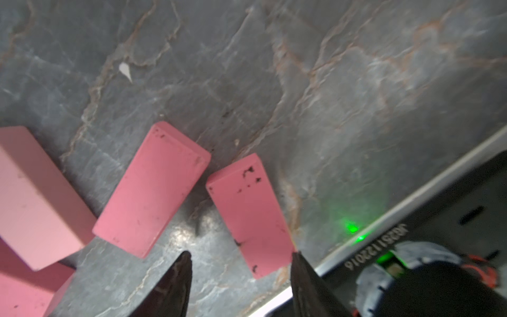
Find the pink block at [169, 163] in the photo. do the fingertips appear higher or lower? Lower
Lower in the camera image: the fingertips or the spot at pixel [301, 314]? The spot at pixel [301, 314]
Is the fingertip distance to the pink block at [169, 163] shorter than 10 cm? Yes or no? Yes
